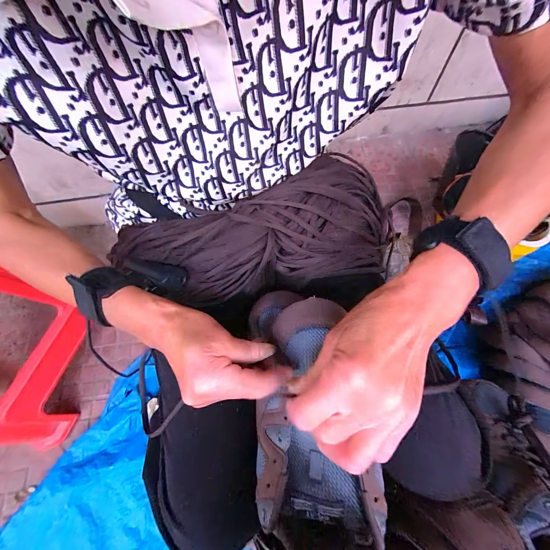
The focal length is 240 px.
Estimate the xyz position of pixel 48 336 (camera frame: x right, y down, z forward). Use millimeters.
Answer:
(-447, 122, 479)

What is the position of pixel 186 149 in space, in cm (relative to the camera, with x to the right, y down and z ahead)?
(-8.0, -11.2, 21.7)

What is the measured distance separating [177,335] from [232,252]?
0.386ft

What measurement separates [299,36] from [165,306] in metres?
0.217

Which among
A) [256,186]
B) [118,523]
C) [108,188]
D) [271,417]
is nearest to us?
[271,417]

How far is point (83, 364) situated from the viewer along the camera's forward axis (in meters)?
0.625

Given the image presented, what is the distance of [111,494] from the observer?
1.626 ft

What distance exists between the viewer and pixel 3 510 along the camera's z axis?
51.8 cm

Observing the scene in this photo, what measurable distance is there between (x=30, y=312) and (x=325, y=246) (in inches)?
34.42

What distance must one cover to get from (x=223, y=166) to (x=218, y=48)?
0.263ft

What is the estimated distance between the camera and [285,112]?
0.626 ft

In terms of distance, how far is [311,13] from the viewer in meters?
0.147

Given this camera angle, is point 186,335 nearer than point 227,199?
Yes

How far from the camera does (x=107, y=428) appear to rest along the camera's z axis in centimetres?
53.0

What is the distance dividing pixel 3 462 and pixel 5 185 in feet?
2.329

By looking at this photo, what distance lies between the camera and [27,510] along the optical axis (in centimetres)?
46.2

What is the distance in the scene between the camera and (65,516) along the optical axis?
18.37 inches

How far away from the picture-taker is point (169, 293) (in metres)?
0.263

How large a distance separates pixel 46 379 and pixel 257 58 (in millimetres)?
654

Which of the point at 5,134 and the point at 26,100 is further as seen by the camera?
the point at 5,134

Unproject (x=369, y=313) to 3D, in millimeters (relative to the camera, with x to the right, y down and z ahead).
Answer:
(60, 25, 155)

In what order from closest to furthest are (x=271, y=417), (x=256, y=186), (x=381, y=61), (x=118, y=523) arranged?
(x=381, y=61) < (x=271, y=417) < (x=256, y=186) < (x=118, y=523)

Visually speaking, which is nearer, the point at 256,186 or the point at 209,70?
the point at 209,70
